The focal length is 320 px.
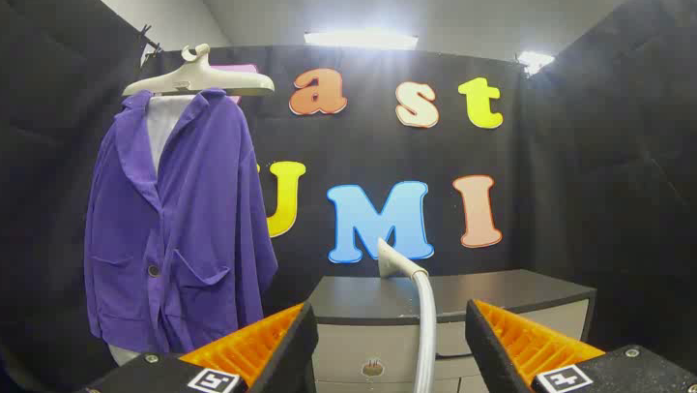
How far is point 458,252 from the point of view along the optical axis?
1038mm

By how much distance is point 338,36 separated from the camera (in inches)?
118.44

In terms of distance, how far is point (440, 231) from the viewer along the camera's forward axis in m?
1.05

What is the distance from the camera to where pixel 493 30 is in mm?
2604

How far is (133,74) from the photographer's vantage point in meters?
1.18

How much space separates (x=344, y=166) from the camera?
3.644 feet

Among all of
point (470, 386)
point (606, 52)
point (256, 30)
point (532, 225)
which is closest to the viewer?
point (470, 386)

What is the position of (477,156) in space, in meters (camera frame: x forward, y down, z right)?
(1.122, -0.171, 0.485)

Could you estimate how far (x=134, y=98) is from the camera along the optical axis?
1.711 feet

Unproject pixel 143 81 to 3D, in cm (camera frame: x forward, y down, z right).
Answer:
(59.5, -29.2, -50.4)

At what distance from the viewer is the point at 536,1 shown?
197.3cm

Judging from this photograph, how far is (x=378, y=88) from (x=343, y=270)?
80.1cm

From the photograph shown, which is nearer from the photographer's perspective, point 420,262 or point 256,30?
point 420,262

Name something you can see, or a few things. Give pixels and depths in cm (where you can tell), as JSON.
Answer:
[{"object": "counter", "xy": [535, 289], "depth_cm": 52.6}, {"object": "pale hanger", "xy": [198, 76]}]

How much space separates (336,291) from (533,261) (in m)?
0.77

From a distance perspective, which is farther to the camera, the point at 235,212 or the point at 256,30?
the point at 256,30

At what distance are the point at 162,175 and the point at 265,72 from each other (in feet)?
2.87

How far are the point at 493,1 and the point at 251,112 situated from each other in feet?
8.36
